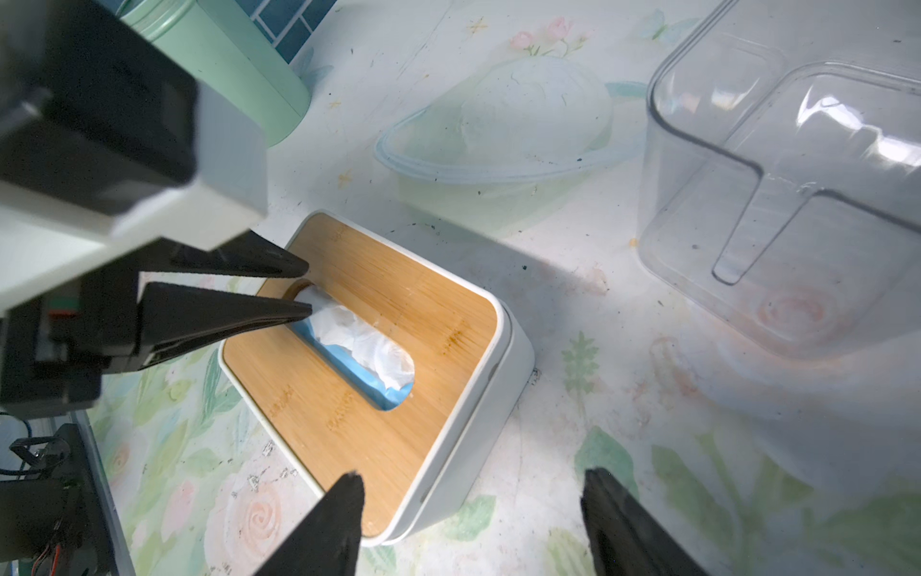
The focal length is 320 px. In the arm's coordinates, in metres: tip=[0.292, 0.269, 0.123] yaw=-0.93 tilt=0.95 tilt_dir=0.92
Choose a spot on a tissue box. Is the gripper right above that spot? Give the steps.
Tissue box: pixel (473, 438)
Spot straight below the gripper: (534, 473)
Offset right in the image ≈ -0.022 m
Offset up in the image ≈ 0.016 m
Image right, in the arm's axes = (cos(yaw), sin(yaw)) = (cos(-0.93), sin(-0.93)) = (0.598, -0.802)
Image up, in the arm's axes = (-sin(yaw), cos(yaw)) = (0.802, 0.598)
Move = offset right * image right + offset up * image up = -0.022 * (0.598, -0.802) + 0.016 * (0.802, 0.598) = (0.000, 0.027) m
Target = tip + move = (0.292, 0.269) + (0.000, 0.027) = (0.292, 0.296) m
Distance to move = sqrt(0.000^2 + 0.027^2) = 0.027 m
Lined up (within 0.02 m)? 0.027 >= 0.02, so no
